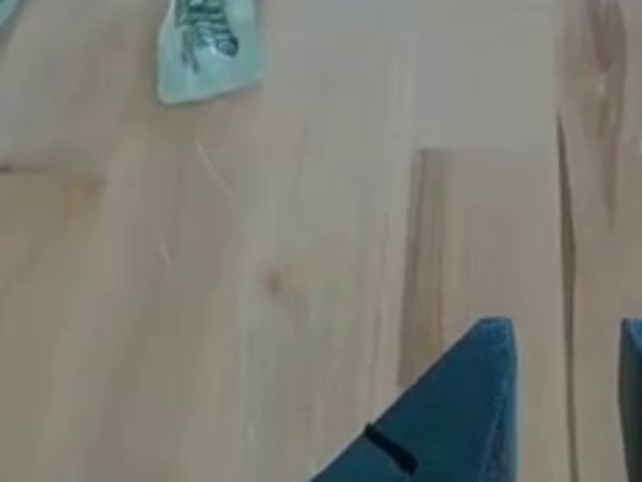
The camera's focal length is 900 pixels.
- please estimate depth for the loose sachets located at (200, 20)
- 11.7 in
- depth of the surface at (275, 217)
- 10.3 in
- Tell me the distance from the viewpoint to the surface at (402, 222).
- 10.1 in
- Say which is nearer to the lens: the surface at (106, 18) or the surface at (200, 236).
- The surface at (200, 236)
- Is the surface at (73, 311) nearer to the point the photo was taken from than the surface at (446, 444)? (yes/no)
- No
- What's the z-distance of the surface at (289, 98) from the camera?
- 11.1 in
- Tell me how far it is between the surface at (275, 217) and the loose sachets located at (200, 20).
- 3.0 in
